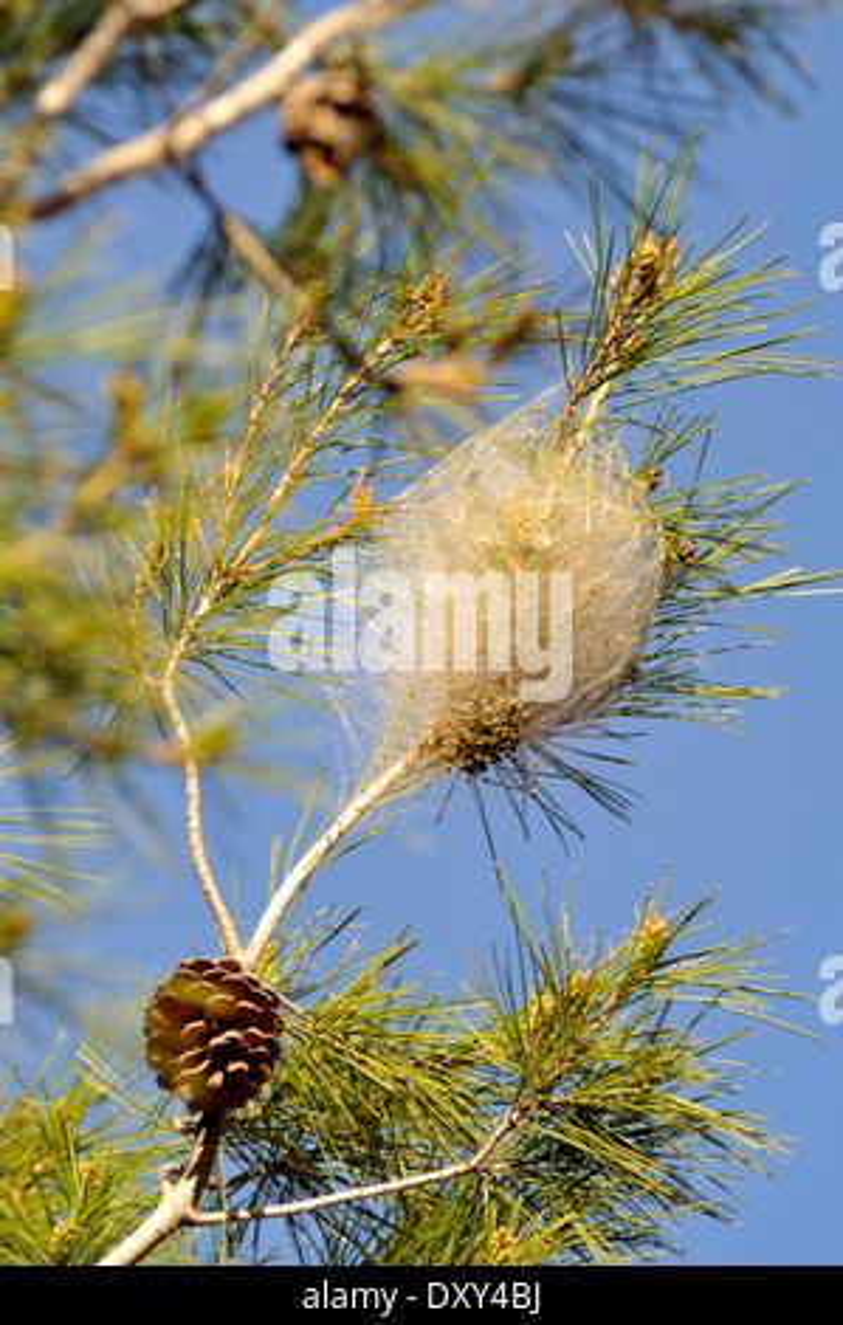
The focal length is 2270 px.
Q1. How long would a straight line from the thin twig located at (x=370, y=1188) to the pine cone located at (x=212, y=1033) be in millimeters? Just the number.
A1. 95

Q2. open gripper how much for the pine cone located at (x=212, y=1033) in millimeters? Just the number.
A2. 64

